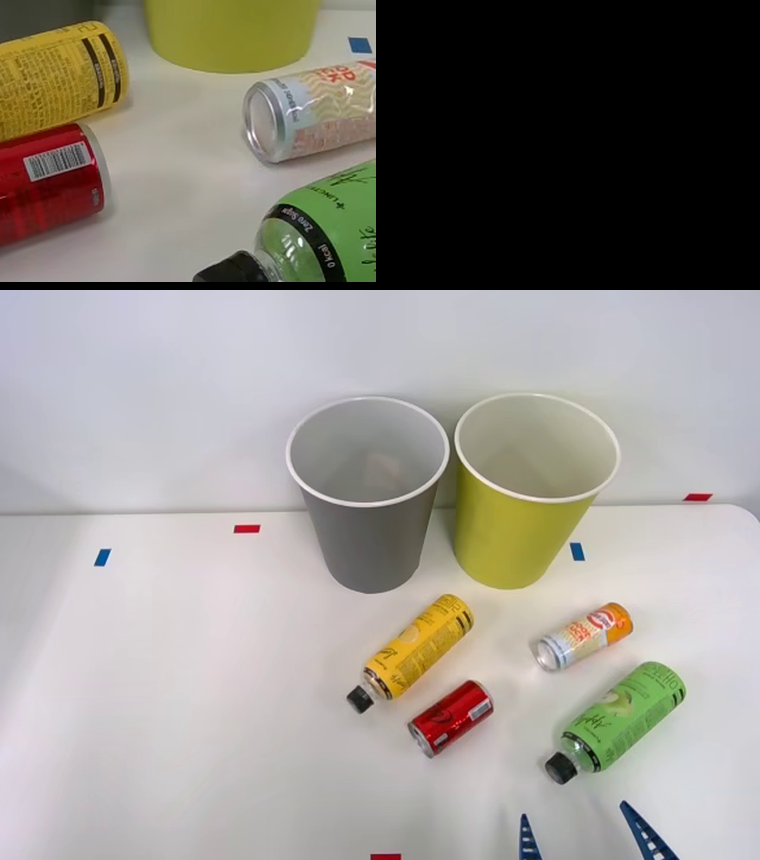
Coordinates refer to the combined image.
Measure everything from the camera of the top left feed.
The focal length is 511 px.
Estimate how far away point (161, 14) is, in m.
0.44
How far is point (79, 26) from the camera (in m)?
0.36
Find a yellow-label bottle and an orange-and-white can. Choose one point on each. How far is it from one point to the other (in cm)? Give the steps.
Yellow-label bottle: pixel (3, 92), depth ≈ 32.2 cm
Orange-and-white can: pixel (346, 104), depth ≈ 31.4 cm
Difference in the image plane ≈ 21.6 cm
Depth difference = 32.2 − 31.4 = 0.8 cm
Total distance = √(difference in the image plane² + depth difference²) = √(21.6² + 0.8²) = 21.6 cm
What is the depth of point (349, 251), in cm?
19.3
